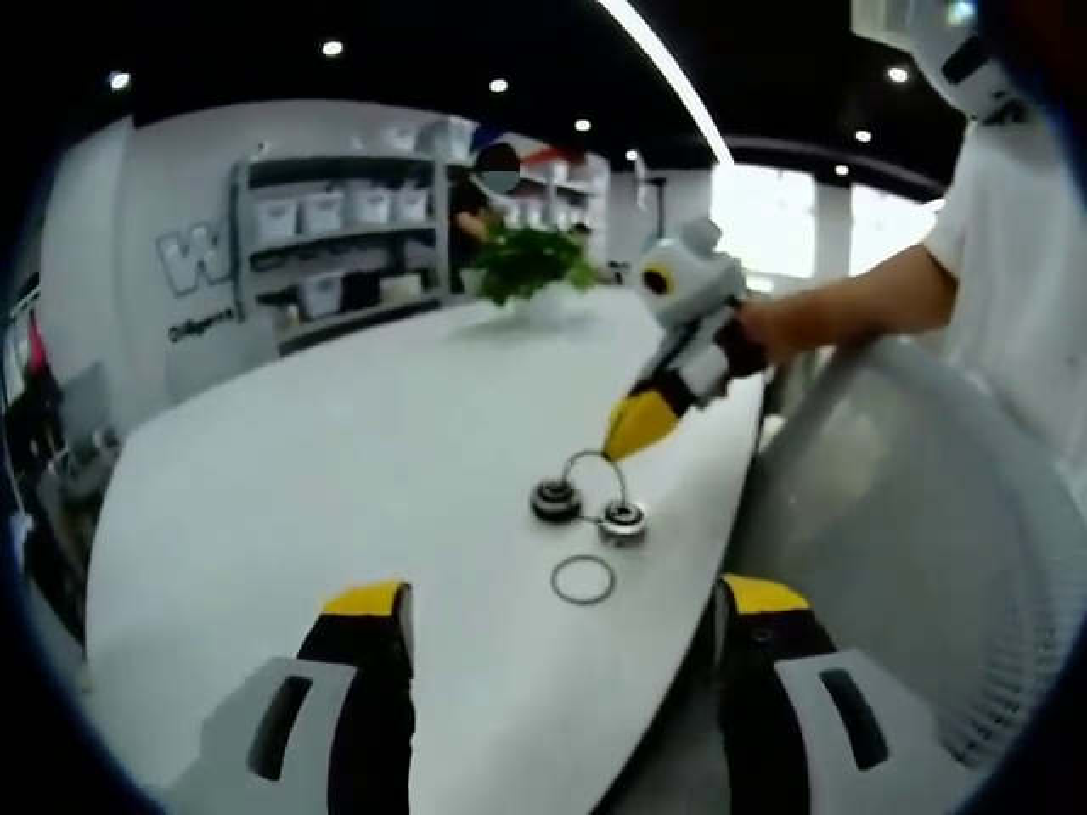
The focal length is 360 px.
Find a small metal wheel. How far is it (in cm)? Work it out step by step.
Pixel: (556, 500)
Edges: (530, 501), (581, 501)
Span in pixels = 581 − 530 = 51 px
Actual span ≈ 4.2 cm
Distance from the camera = focal length × actual span ÷ span in pixels = 360 × 4.2 ÷ 51 = 29.6 cm
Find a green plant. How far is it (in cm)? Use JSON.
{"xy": [518, 262], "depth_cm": 85.1}
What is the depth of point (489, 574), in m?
0.241
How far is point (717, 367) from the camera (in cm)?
21.1
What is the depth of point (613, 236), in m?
4.629
